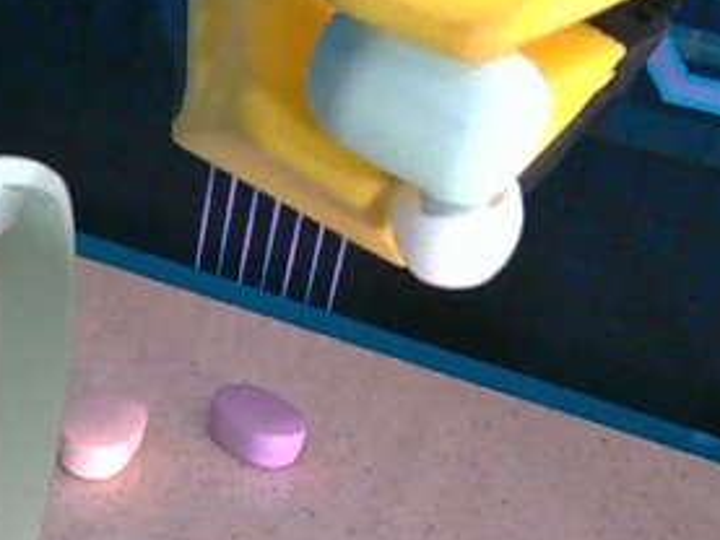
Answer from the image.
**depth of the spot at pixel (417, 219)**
9.5cm.

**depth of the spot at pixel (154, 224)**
79.3cm.

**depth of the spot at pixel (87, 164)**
79.2cm.

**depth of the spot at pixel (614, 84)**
14.3cm.

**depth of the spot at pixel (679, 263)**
68.9cm.

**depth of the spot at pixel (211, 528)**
49.3cm.

